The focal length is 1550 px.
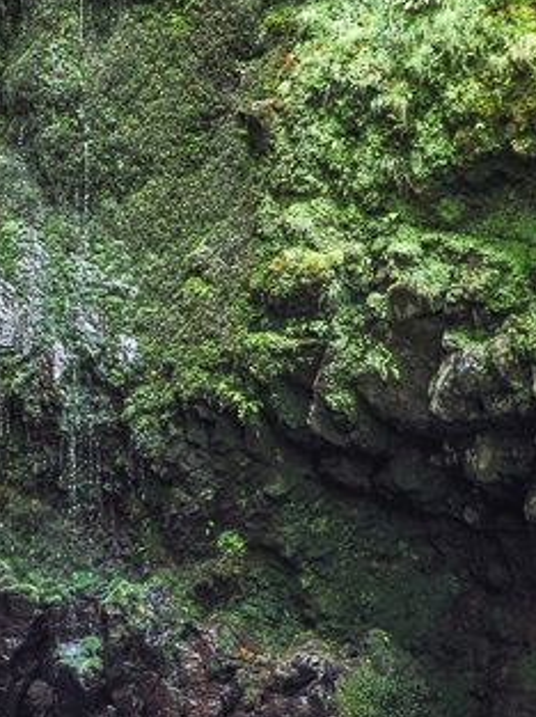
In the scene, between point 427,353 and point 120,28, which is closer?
point 427,353

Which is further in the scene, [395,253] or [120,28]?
[120,28]

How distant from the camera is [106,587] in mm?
15528

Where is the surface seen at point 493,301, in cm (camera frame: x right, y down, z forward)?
(205, -51, 1442)

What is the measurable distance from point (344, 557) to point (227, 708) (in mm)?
1981

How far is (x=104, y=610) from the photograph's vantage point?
1533cm

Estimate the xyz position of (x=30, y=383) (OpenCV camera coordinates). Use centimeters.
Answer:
(-246, 26, 1605)

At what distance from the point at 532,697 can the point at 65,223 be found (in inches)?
276

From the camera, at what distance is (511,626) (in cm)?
1554

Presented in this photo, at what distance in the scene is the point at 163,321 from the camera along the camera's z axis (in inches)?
637

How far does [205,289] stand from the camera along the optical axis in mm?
16192

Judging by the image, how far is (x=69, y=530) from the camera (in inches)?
629

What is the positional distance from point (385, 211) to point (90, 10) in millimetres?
4770

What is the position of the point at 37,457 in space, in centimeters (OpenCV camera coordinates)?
(-241, 103, 1615)

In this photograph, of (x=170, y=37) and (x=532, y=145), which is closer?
(x=532, y=145)

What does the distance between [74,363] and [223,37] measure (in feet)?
13.2

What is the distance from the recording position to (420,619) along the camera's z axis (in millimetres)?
15748

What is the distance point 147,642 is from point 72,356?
10.2 ft

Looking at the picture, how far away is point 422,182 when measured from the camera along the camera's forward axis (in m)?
15.1

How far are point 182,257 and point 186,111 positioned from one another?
1.79 m

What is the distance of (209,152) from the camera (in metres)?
16.9
